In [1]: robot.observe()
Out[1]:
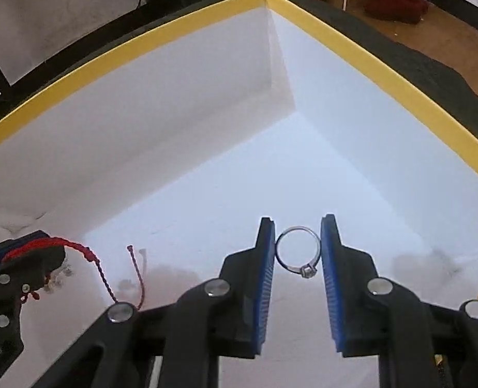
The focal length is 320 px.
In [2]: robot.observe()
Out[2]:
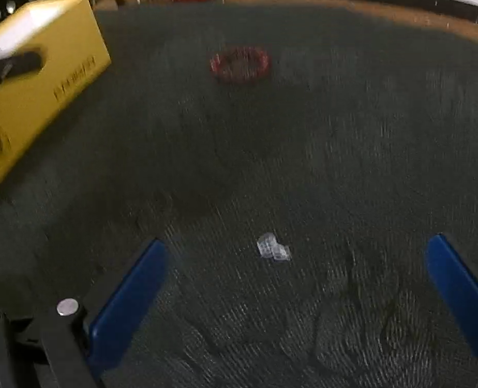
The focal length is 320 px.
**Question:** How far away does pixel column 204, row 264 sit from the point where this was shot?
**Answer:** 21.0 centimeters

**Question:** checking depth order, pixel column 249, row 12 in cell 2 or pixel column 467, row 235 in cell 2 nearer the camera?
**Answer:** pixel column 467, row 235 in cell 2

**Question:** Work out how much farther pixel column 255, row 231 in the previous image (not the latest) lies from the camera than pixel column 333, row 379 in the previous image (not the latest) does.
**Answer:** 5.8 centimeters

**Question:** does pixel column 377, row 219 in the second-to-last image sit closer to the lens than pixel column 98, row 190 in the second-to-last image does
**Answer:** yes

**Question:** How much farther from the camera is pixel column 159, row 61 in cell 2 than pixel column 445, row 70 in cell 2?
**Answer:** 9.7 centimeters

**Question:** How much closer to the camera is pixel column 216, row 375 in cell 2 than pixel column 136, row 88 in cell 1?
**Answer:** 5.3 centimeters

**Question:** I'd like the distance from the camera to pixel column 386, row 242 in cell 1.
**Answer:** 20.6 centimeters

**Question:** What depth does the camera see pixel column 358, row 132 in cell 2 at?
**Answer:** 24.6 centimeters

